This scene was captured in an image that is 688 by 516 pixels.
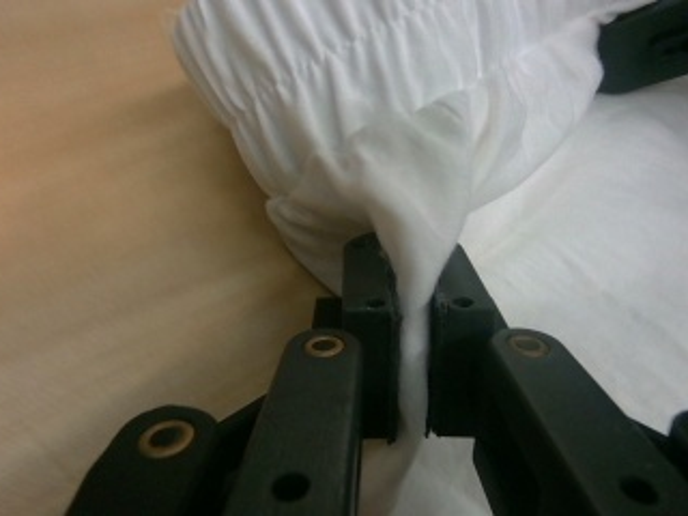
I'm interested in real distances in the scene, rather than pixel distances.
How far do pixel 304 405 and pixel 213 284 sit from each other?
64 millimetres

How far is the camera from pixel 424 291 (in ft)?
0.28

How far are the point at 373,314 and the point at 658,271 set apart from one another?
0.12 m

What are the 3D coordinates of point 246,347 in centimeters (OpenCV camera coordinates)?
(-2.3, 2.1, 11.2)

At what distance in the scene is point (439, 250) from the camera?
90 millimetres

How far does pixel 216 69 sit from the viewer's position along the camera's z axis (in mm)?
100

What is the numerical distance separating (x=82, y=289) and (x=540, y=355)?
0.10 m

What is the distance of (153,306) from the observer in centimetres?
10.9

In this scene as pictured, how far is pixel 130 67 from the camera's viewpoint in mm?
145

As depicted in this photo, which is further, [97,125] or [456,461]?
[97,125]

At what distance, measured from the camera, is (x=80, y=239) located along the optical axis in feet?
0.37

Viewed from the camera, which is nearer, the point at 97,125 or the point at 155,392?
the point at 155,392

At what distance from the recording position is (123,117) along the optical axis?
0.14m

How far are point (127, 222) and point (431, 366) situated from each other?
0.275 ft

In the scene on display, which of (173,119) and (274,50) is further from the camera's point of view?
(173,119)

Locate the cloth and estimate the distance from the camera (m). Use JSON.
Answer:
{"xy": [418, 216], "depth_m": 0.091}

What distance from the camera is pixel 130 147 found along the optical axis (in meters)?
0.13

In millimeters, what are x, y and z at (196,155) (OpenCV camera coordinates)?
(-42, -29, 135)

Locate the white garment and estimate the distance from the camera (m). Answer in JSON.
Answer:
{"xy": [502, 97], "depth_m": 0.128}
